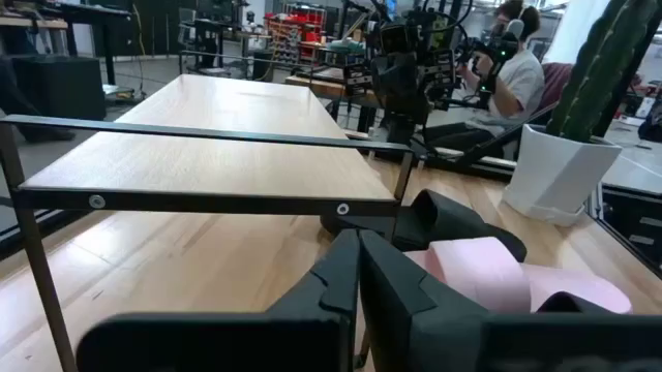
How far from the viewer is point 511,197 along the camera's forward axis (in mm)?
603

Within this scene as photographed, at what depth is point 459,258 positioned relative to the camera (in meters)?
0.319

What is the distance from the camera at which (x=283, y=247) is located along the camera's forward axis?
39.4 centimetres

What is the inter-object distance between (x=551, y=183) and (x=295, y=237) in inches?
16.63

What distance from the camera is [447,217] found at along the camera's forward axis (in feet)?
1.282

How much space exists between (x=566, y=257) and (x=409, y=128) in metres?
0.384

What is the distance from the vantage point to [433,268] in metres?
0.338

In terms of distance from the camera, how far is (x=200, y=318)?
0.034 m

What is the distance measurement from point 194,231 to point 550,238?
20.23 inches

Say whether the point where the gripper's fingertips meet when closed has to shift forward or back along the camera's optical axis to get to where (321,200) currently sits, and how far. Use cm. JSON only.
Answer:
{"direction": "forward", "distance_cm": 7.2}

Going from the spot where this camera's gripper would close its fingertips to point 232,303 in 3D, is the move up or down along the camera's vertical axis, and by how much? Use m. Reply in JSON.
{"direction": "down", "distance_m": 0.085}

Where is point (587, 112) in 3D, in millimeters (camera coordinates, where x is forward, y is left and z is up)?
(517, -396, 120)

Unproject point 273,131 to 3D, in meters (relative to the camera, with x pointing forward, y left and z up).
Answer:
(0.296, 0.053, 0.051)

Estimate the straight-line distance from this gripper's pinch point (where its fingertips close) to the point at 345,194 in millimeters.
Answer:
81

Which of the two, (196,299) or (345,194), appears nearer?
(345,194)

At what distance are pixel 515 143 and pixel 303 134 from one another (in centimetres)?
61.9

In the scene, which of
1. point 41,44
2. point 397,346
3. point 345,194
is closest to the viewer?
point 397,346

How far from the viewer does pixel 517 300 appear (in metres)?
0.293

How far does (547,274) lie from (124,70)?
227.61 inches

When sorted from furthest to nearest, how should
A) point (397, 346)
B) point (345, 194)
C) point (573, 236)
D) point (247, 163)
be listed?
point (573, 236) > point (247, 163) > point (345, 194) > point (397, 346)

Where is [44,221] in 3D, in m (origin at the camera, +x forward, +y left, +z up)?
(0.348, 0.303, -0.034)

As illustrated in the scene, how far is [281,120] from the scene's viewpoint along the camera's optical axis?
335 mm

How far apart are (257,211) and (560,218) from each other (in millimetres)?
569

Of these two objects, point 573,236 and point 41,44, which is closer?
point 573,236

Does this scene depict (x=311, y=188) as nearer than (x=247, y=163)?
Yes

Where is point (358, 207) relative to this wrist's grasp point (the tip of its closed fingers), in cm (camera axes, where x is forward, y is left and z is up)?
(7.4, -0.4, 0.9)

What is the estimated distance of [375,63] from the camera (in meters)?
0.619
